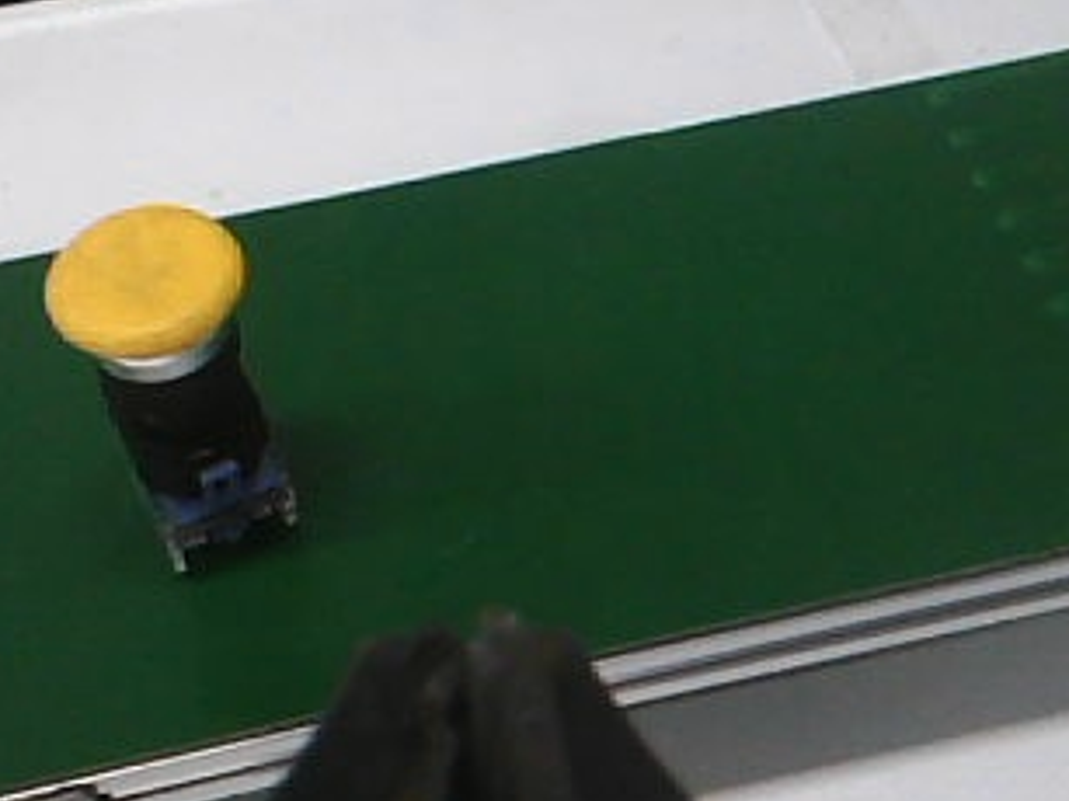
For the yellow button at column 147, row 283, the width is 36mm.
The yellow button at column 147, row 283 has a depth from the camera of 309mm.
